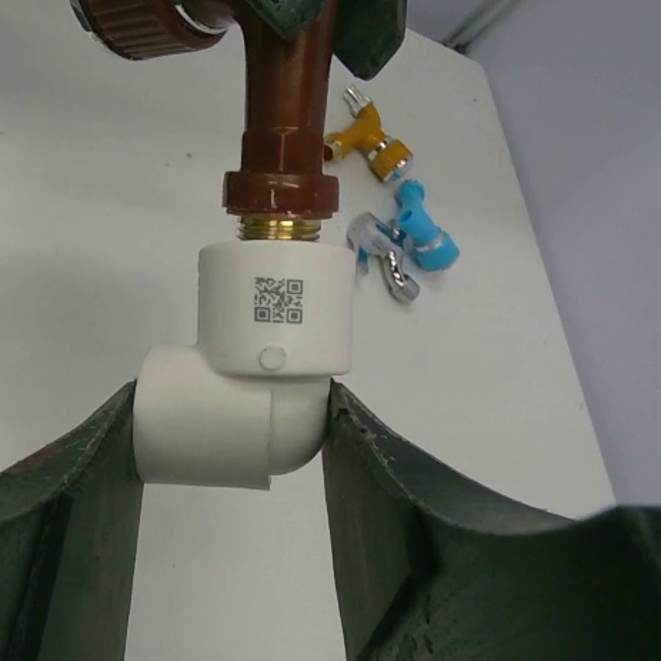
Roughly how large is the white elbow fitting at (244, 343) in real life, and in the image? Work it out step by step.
True size ≈ 5.4 cm
Edges: (237, 485), (250, 241)
Size in pixels = √((250 - 237)² + (485 - 241)²) = 244 px
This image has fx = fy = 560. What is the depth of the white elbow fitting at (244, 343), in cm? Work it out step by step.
Distance = focal length × true size / size in pixels = 560 × 5.4 / 244 = 12.4 cm
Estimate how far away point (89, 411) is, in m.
0.344
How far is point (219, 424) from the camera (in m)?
0.120
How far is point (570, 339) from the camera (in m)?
0.665
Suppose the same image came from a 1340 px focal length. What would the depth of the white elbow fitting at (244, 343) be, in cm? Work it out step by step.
Distance = focal length × true size / size in pixels = 1340 × 5.4 / 244 = 29.7 cm
